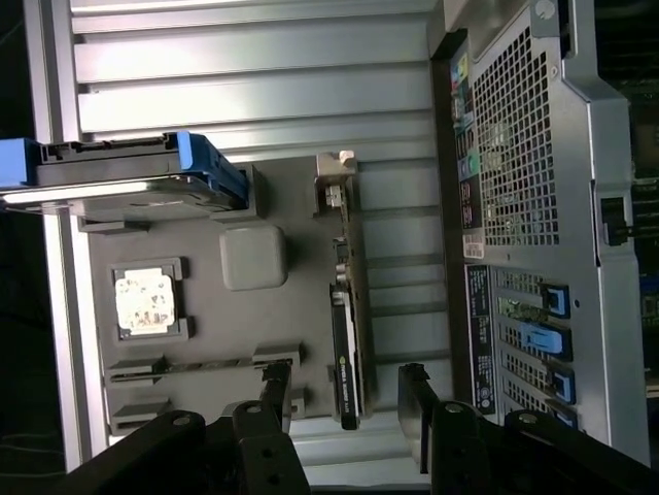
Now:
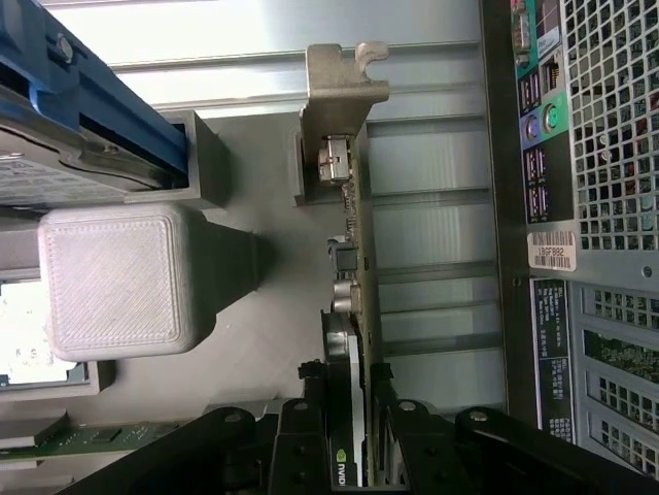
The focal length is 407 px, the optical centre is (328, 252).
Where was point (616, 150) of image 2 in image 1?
[497, 189]
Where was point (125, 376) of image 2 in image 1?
[201, 330]
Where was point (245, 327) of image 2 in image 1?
[280, 298]
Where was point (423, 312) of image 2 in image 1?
[397, 288]
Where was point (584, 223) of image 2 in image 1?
[486, 230]
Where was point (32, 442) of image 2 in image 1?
[150, 370]
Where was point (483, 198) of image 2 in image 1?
[436, 212]
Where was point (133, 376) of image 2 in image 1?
[206, 331]
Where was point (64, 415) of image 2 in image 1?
[162, 356]
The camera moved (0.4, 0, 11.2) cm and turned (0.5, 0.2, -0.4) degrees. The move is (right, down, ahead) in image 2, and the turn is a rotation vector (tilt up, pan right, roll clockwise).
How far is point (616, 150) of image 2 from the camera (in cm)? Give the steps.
Same point in image 1: (497, 189)
Lens distortion: small
With the camera's turn undone = (497, 189) rotated by (-0.5, -0.2, 0.4) degrees = (496, 194)
Parallax in x = 496 - 616 = -120 px
Pixels from centre = 496 - 328 = 168 px
Depth = (focal length * move right - pixels from centre * move ahead) / parallax = (407 * 0.4 - 168 * 11.2) / (-120) = (162.8 - 1881.6) / (-120) = -1718.8 / (-120) = 14.3 cm
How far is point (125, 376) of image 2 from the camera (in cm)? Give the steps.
Same point in image 1: (201, 330)
Lens distortion: small
With the camera's turn undone = (201, 330) rotated by (-0.5, -0.2, 0.4) degrees = (199, 333)
Parallax in x = 199 - 125 = 74 px
Pixels from centre = 199 - 328 = -129 px
Depth = (focal length * move right - pixels from centre * move ahead) / parallax = (407 * 0.4 - (-129) * 11.2) / 74 = (162.8 - (-1444.8)) / 74 = 1607.6 / 74 = 21.7 cm
